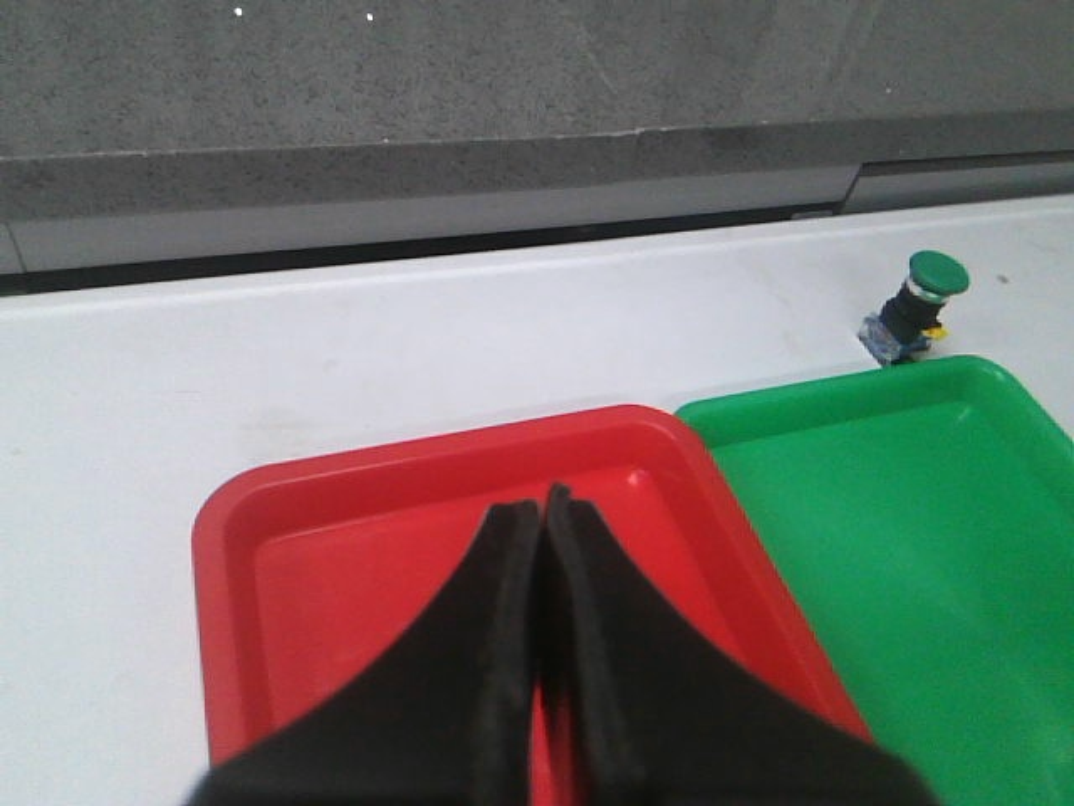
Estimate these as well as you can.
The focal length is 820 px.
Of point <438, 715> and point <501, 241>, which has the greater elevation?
point <438, 715>
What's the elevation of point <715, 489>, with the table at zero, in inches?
roughly 1.3 inches
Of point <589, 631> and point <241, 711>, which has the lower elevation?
point <241, 711>
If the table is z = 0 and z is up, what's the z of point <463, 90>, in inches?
roughly 3.8 inches
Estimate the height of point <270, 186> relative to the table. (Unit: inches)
roughly 2.8 inches
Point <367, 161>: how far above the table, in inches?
roughly 3.3 inches
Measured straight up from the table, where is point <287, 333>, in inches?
roughly 0.0 inches
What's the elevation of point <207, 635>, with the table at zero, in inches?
roughly 1.2 inches
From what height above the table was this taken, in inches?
roughly 14.8 inches
